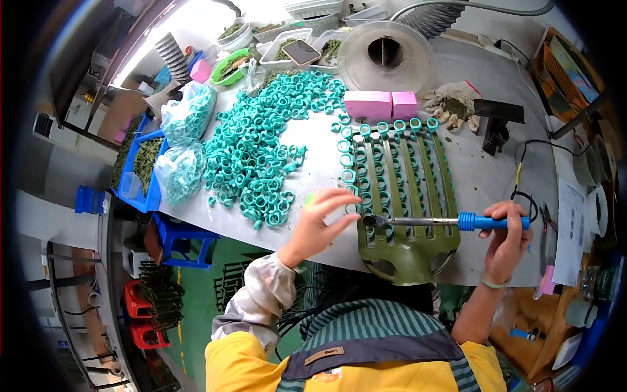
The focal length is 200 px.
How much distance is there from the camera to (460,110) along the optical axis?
390 millimetres

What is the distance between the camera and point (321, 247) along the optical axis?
33.5 centimetres

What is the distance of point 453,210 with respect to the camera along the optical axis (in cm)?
33.0

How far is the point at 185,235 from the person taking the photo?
123.1 cm

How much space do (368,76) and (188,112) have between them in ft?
1.873

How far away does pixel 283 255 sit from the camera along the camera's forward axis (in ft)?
1.080

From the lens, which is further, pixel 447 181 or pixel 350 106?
pixel 350 106

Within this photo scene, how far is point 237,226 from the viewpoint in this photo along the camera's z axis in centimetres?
51.4

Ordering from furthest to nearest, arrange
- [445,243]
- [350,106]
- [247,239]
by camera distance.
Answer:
[247,239] > [350,106] > [445,243]

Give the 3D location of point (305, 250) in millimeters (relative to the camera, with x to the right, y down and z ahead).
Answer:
(-29, 75, 329)

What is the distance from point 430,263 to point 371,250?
11.8 cm

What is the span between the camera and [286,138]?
51.8 cm

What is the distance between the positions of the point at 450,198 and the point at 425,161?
0.303ft

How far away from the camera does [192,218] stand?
0.573m

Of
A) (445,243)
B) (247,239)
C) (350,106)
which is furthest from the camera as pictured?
(247,239)

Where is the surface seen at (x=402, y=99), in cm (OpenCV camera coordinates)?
(17.5, -23.4, 37.3)

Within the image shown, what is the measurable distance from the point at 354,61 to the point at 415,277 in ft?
1.612

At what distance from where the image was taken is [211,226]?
1.782ft

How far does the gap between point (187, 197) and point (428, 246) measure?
2.341 ft

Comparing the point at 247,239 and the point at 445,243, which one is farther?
the point at 247,239

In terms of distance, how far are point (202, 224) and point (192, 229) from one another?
0.852 meters

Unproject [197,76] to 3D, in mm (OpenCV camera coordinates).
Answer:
(-610, -627, 685)
